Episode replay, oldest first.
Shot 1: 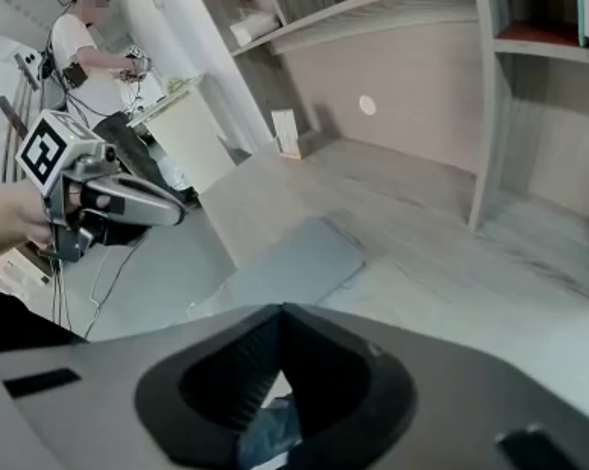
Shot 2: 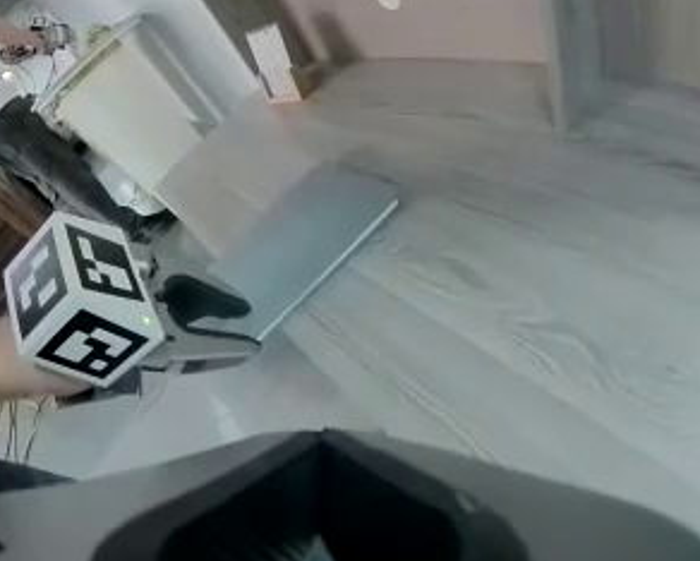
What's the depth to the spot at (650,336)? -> 206 millimeters
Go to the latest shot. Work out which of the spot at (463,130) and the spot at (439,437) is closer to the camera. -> the spot at (439,437)
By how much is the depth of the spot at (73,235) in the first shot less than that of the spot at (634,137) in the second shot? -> 98 millimeters
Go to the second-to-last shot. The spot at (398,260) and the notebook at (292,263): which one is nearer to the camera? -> the spot at (398,260)
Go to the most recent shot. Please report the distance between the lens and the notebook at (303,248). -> 385 millimeters
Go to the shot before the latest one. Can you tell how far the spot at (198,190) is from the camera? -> 1255 millimeters
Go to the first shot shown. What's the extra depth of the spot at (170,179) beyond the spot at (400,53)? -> 2056 millimeters
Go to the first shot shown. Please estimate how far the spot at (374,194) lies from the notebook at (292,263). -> 215 millimeters
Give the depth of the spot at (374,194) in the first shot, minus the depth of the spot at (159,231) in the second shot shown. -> -1176 millimeters
